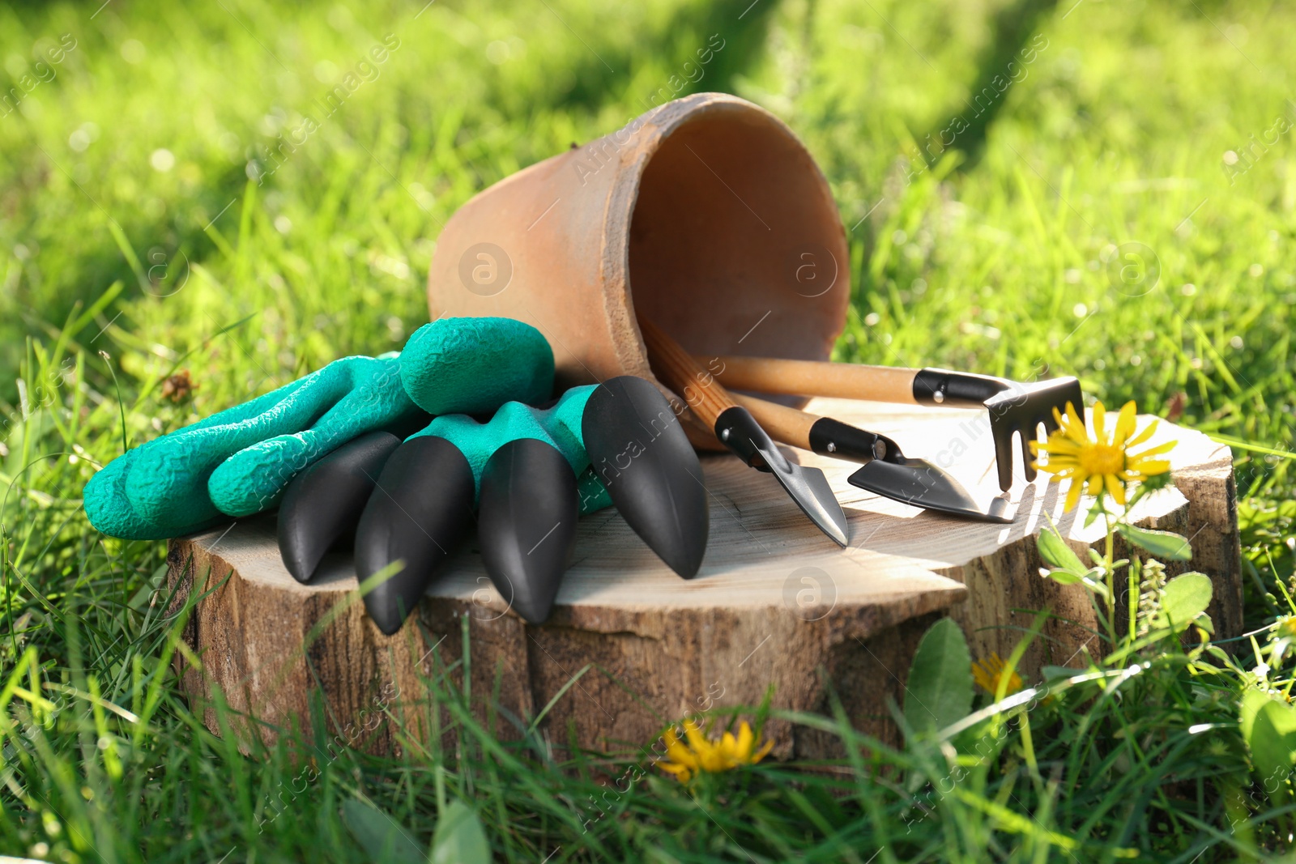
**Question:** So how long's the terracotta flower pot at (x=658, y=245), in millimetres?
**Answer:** approx. 172 millimetres

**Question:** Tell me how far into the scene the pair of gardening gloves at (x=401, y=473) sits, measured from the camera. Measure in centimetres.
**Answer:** approx. 43.8 centimetres

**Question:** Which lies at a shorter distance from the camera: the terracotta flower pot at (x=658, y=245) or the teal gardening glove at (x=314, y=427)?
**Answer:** the teal gardening glove

